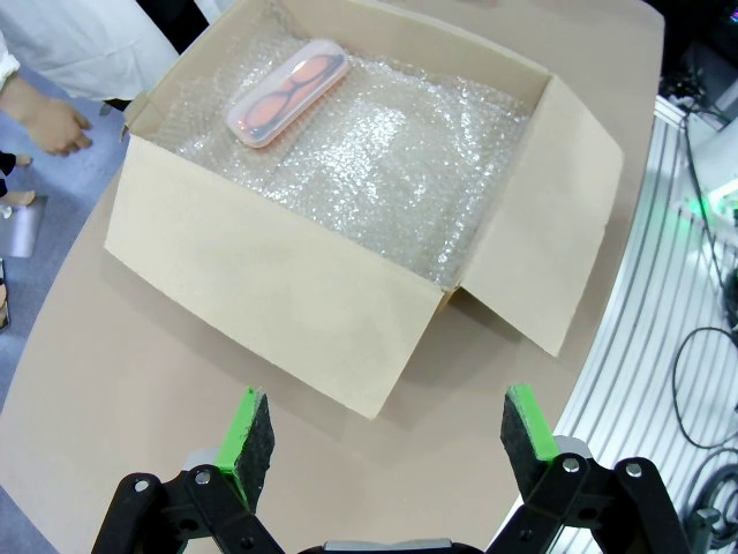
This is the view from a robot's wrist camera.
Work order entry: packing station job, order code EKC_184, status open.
Question: Give the range difference of the spot at (x=7, y=322) relative to the open cardboard box at (x=264, y=293). Answer in mm. No need to be exact.
Answer: Roughly 1046 millimetres

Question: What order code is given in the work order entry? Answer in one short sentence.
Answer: The order code is EKC_184.

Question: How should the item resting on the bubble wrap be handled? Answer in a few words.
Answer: Gently, without squeezing it hard.

Question: Work out how far the spot at (x=170, y=319) is from the camera's viewpoint. Answer in mm. No need to be exact.
Answer: Roughly 418 millimetres

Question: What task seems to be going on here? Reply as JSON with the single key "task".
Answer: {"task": "packing or unpacking a box"}

Question: Can you tell how far the spot at (x=261, y=155) is from the camera in mm? No need to be exact.
Answer: Roughly 443 millimetres

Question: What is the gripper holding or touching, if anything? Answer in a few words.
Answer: Nothing; its jaws are empty.

Question: Not the pixel distance, the real one: how far is the spot at (x=495, y=54) from the open cardboard box at (x=264, y=293) in mm? No need to be exact.
Answer: Roughly 327 millimetres

